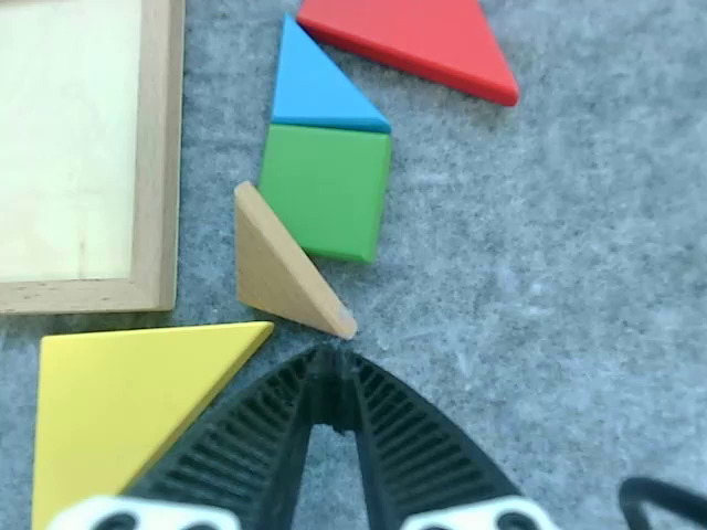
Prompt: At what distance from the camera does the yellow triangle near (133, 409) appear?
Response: Roughly 5.3 in

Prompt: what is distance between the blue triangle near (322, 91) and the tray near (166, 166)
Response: Roughly 2.0 in

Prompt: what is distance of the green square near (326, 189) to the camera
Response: Roughly 5.3 in

